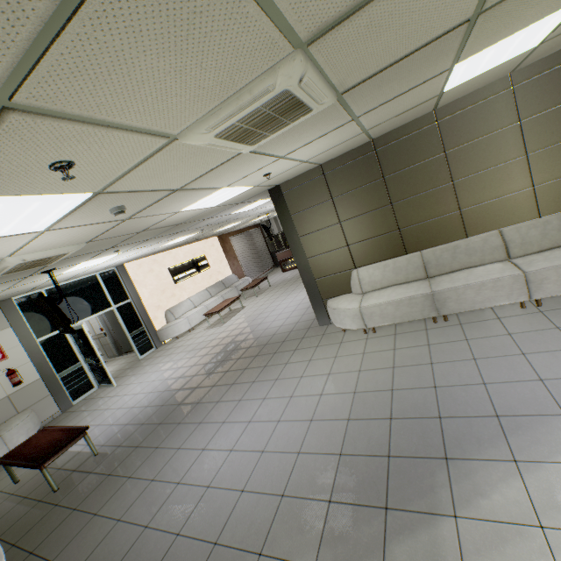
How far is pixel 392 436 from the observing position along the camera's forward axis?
2.96 metres

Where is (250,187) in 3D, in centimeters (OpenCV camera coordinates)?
(-53, -165, 495)

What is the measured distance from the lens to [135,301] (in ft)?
33.0

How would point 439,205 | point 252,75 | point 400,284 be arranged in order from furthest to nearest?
point 400,284 > point 439,205 > point 252,75

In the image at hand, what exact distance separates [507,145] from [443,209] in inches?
47.7

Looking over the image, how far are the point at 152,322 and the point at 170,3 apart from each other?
1074 centimetres

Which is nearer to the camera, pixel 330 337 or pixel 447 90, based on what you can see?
pixel 447 90

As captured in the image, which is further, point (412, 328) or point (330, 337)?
point (330, 337)

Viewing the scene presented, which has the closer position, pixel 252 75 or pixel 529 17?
pixel 252 75

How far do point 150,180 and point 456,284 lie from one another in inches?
179

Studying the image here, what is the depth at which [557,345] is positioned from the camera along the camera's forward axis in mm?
3291

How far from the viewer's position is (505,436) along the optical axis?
2506 millimetres

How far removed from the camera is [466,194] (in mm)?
4730

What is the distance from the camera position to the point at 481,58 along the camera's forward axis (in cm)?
288

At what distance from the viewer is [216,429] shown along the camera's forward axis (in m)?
4.24

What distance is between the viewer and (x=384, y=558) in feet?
6.57

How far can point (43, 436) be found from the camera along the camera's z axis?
5.05m

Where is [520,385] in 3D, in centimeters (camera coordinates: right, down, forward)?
(253, 111, 296)

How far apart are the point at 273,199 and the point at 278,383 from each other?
3718 mm

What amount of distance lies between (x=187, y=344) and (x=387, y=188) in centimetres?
768

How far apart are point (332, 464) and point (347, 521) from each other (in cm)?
58

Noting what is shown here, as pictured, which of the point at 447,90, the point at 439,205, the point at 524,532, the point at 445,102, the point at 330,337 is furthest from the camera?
the point at 330,337

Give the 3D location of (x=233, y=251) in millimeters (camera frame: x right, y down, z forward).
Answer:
(-2693, -1686, 16109)
